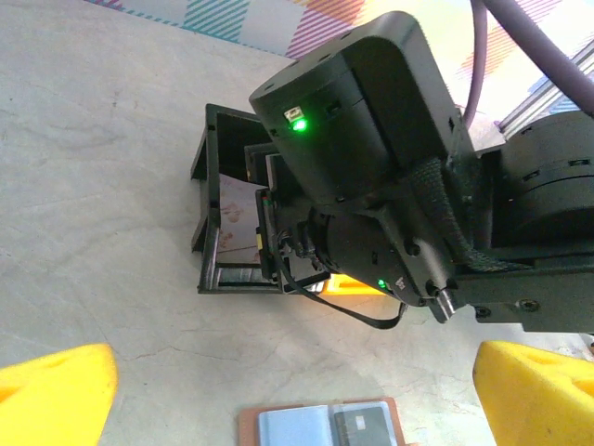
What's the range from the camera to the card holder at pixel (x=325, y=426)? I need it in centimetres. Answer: From where the picture was taken, the card holder at pixel (x=325, y=426) is about 30.8 centimetres away.
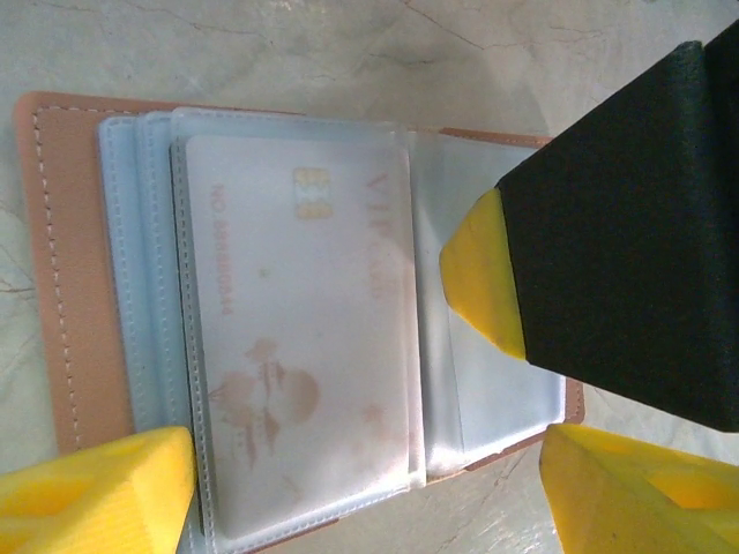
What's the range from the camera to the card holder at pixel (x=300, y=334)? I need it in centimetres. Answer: From where the picture was taken, the card holder at pixel (x=300, y=334) is about 10.3 centimetres away.
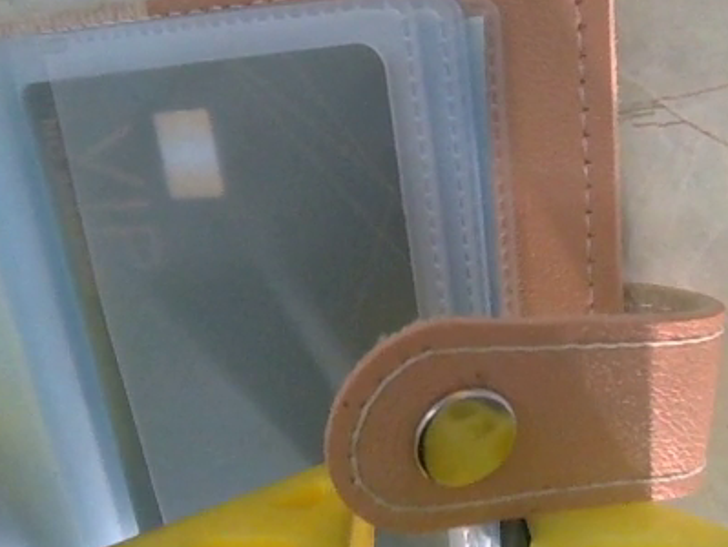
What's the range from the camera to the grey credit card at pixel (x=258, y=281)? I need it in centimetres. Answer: From where the picture was taken, the grey credit card at pixel (x=258, y=281) is about 10.5 centimetres away.
